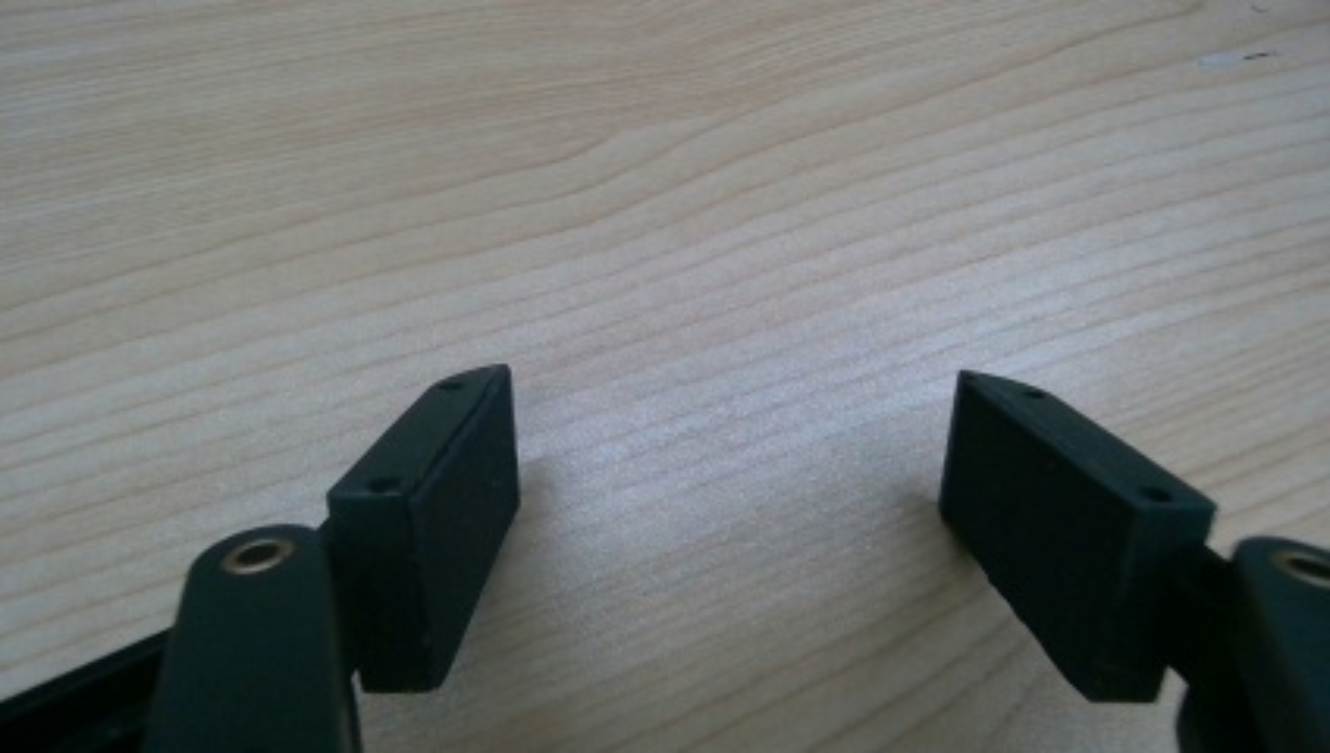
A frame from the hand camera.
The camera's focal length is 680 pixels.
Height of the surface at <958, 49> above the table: 0 mm
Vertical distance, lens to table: 106 mm
